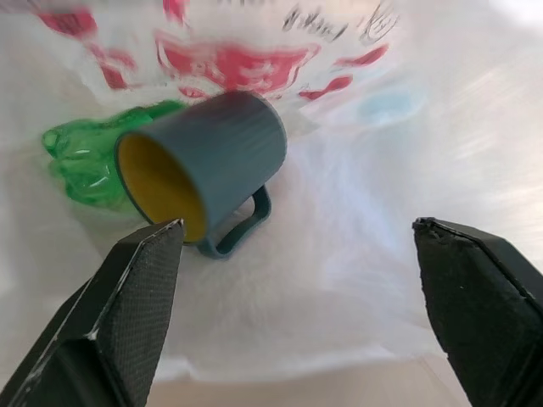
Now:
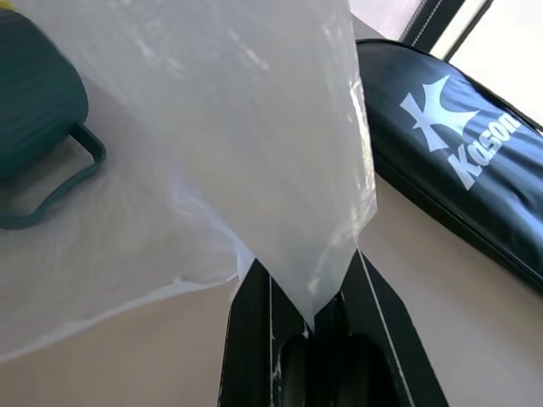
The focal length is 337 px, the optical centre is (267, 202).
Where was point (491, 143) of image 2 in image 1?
out of view
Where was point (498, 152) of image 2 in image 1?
out of view
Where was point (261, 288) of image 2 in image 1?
on the gripper
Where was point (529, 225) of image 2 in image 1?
out of view
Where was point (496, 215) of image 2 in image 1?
out of view
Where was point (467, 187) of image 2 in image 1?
out of view
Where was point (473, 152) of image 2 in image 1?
out of view
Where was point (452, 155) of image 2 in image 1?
out of view
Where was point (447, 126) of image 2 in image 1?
out of view
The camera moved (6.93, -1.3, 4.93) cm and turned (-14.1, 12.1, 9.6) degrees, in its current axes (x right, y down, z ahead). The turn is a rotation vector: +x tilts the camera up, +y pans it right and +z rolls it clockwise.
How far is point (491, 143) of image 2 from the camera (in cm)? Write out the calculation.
Same point in image 1: out of view, so can't triangulate
Depth by eye ≈ 32.3 cm
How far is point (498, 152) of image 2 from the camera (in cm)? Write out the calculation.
Same point in image 1: out of view, so can't triangulate
Depth by eye ≈ 31.8 cm
